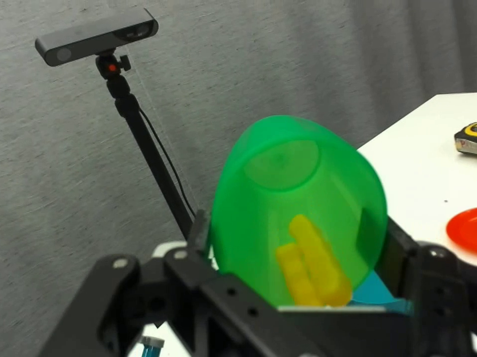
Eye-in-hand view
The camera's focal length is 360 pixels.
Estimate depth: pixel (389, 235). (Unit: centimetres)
About 13.9 centimetres
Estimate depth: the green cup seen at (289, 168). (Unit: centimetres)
About 19.5 centimetres
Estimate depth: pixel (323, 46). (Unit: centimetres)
About 125.9 centimetres
